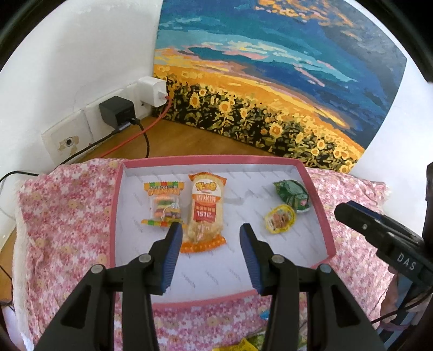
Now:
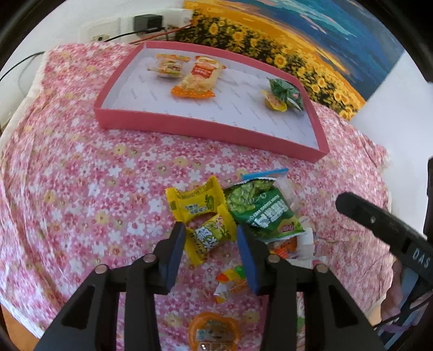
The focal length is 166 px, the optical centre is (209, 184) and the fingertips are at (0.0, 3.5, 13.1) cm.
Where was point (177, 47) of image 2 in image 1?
[164, 162]
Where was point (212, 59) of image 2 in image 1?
[211, 180]
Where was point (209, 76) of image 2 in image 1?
[214, 218]
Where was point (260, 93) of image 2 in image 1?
[267, 203]
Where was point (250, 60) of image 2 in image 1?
[248, 155]
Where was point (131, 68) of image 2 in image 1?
[121, 206]
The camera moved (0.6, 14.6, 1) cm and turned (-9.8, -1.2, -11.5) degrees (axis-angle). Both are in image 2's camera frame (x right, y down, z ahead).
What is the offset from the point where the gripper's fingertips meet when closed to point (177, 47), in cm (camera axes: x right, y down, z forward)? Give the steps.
Match in image 1: (164, 162)
Lens distortion: too large to triangulate
Depth ≈ 19.6 cm
Right of the camera ≈ -5.2 cm
Down from the camera ≈ -22.0 cm
Offset = (right, down, depth) − fingertips = (-5.2, -22.0, 19.6) − (0.0, 3.5, 13.1) = (-5.2, -25.5, 6.5) cm
Would the fingertips close on that exact spot? no
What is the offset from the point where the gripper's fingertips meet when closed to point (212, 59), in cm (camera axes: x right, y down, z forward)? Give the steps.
Match in image 1: (211, 180)
Lens distortion: too large to triangulate
Depth ≈ 19.6 cm
Right of the camera ≈ 0.5 cm
Down from the camera ≈ -18.5 cm
Offset = (right, down, depth) − fingertips = (0.5, -18.5, 19.6) − (0.0, 3.5, 13.1) = (0.5, -22.0, 6.5) cm
Would the fingertips close on that exact spot? no
